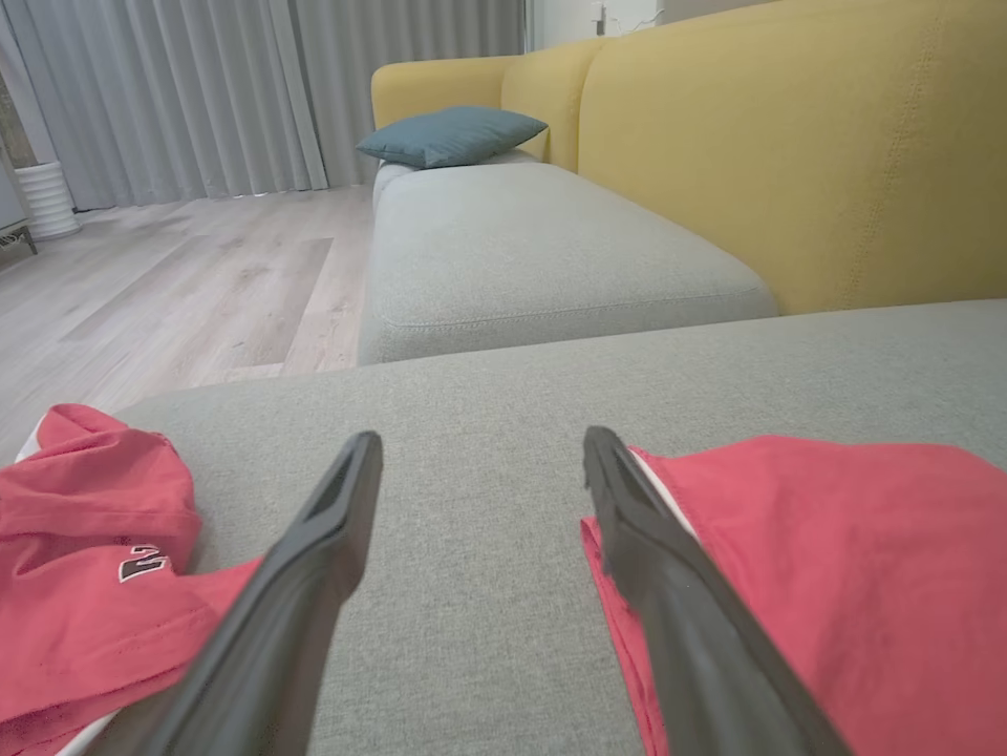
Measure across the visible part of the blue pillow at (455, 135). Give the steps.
Actual size ≈ 65.4 cm
Edge pixels: (357, 144), (544, 128)
Apparent size = √((544 - 357)² + (144 - 128)²) = 188 px
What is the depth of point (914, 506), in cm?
22.5
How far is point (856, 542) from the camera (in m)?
0.211
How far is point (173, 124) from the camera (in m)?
3.207
